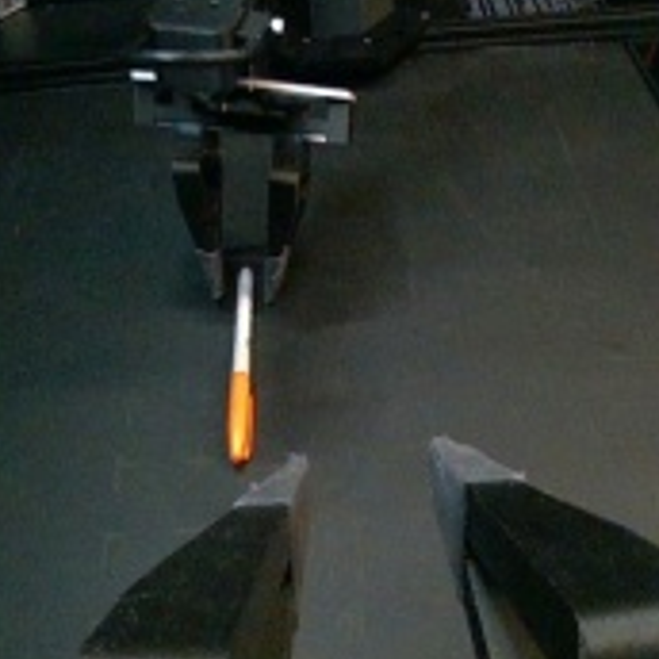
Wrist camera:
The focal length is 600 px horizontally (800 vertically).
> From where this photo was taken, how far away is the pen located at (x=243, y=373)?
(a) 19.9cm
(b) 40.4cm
(b)
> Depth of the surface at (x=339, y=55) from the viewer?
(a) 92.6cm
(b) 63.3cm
(b)
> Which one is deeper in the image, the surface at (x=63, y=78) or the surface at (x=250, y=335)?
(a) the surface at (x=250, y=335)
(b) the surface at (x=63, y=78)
(b)
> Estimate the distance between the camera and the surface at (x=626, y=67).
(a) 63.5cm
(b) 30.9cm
(a)
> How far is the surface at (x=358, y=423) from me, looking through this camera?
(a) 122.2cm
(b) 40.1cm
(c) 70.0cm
(b)
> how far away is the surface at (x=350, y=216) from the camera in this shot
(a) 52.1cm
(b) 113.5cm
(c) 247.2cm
(a)
